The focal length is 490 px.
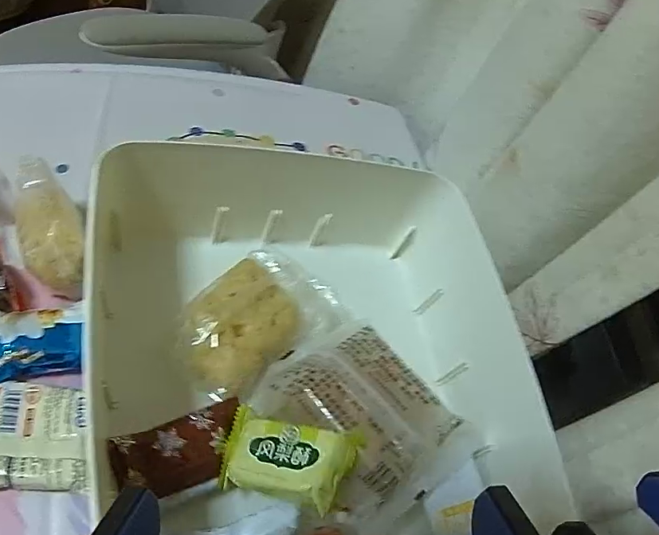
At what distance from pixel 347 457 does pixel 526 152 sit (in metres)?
0.27

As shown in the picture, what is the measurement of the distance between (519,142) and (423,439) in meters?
0.25

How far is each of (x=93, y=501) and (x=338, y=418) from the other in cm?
14.1

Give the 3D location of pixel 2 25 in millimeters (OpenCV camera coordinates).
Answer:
(-991, -833, 1163)

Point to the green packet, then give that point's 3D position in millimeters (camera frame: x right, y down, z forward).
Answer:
(294, 454), at (-18, 95, 237)

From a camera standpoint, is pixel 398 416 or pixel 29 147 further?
pixel 29 147

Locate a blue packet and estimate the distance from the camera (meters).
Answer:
(30,346), 0.243 meters

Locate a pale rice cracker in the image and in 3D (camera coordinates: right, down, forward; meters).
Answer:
(237, 322), at (-0.055, 0.032, 0.288)

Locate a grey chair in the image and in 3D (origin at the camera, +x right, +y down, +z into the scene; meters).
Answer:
(186, 24), at (-0.160, -0.292, 0.508)

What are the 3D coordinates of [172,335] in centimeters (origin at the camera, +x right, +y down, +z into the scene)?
(-10.0, 4.1, 29.9)

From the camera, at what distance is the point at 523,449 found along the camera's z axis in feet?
0.89

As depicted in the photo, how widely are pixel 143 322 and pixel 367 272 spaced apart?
17.9cm

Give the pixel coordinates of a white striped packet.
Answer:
[35, 435]

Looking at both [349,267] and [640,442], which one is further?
[349,267]

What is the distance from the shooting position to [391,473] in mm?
246

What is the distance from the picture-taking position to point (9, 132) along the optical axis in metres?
0.35

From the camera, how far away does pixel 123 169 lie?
0.900 feet

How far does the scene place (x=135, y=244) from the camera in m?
0.32

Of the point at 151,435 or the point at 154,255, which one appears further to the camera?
the point at 154,255

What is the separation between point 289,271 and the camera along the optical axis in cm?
32.7

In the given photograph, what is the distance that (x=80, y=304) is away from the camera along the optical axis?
10.85 inches

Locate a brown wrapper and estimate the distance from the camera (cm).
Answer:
(169, 454), 23.1 cm

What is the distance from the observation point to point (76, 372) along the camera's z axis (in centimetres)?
26.1
